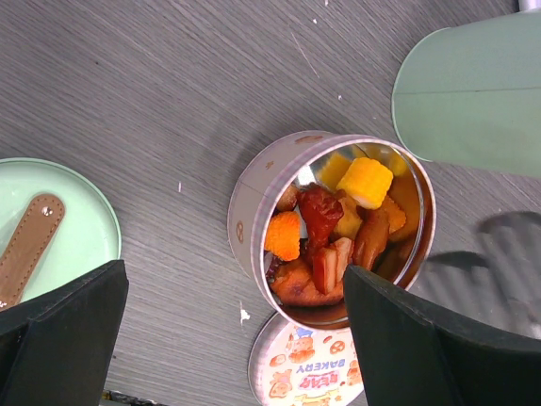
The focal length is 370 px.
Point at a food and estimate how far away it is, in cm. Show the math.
Position in the image: (282, 239)
Opposite edges: (281, 258), (282, 212)
Size in pixels = sqrt((282 - 281)^2 + (258 - 212)^2) = 46 px
Actual size: about 3.2 cm
Depth = focal length * actual size / size in pixels = 370 * 3.2 / 46 = 25.7 cm
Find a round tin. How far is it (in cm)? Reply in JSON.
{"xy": [303, 371], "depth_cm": 32.8}
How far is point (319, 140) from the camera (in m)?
0.227
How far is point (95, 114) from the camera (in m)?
0.228
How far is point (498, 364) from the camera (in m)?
0.061
